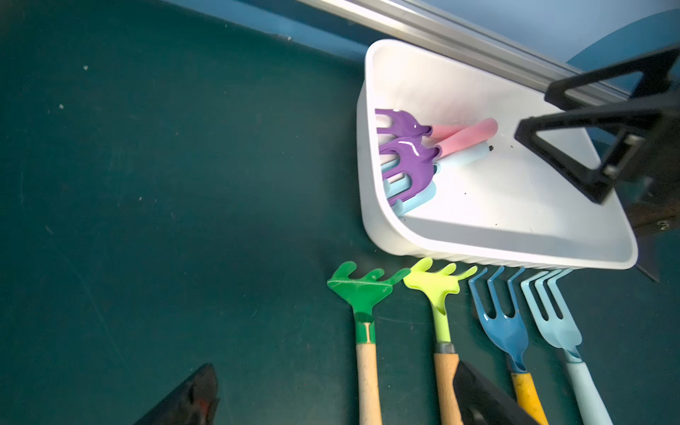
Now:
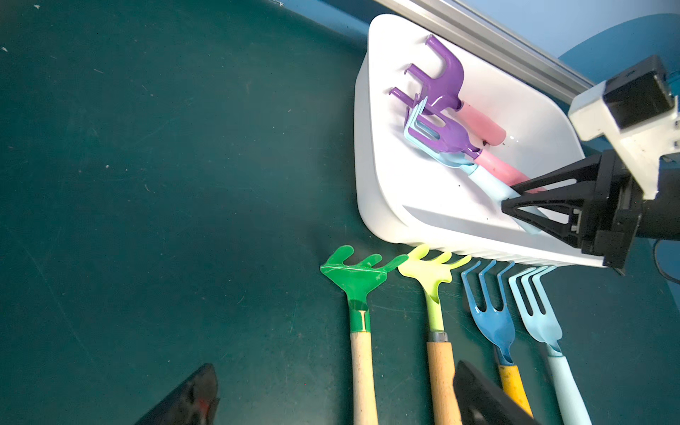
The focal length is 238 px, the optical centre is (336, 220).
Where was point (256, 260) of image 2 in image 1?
[267, 276]
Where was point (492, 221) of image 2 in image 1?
[501, 226]
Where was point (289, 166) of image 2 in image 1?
[296, 188]
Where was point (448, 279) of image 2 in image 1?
[456, 291]
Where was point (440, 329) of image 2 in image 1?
[447, 341]
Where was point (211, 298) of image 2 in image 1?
[228, 312]
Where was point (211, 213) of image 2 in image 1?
[227, 234]
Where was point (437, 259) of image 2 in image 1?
[442, 270]
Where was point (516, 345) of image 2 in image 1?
[531, 353]
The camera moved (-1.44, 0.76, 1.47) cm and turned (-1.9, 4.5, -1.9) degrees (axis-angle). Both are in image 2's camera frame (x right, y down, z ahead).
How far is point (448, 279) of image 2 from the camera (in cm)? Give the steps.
In image 1: (456, 291)
Lens distortion: small
Without the rotation = (456, 291) rotated by (1.9, -4.5, 1.9) degrees = (430, 284)
Parallax in x = 430 - 448 = -18 px
Pixels from centre = 430 - 336 = 94 px
Depth = (focal length * move right - pixels from centre * move ahead) / parallax = (238 * (-1.44) - 94 * 1.47) / (-18) = (-342.72 - 138.18) / (-18) = -480.9 / (-18) = 26.7 cm
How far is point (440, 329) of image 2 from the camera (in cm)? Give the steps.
In image 1: (447, 341)
Lens distortion: small, but non-square pixels can throw off triangulation
Depth by eye ≈ 22.8 cm
